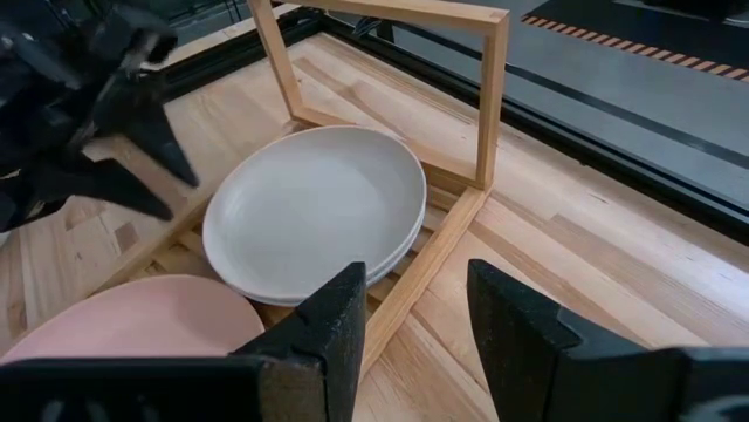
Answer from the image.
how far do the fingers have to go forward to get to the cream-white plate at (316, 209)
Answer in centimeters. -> ~24.9 centimeters
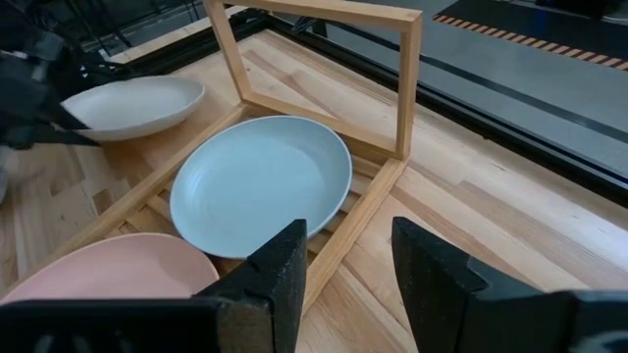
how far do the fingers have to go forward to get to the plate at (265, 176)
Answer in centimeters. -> ~24.9 centimeters
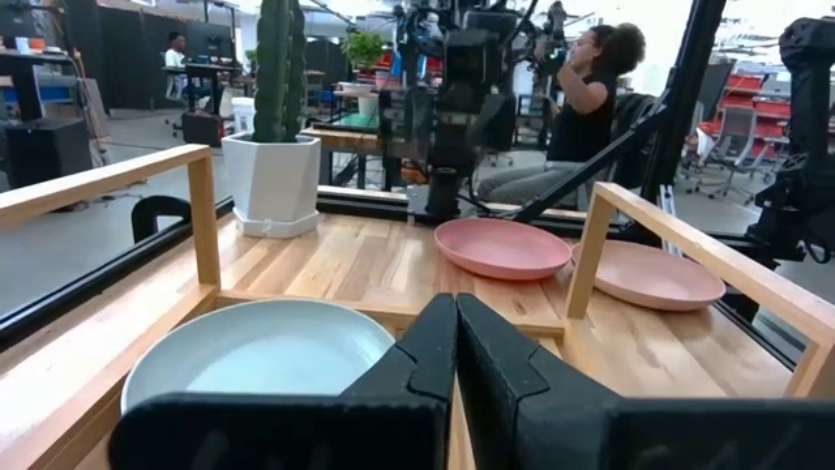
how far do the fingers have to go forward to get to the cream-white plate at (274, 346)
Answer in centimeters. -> ~22.9 centimeters
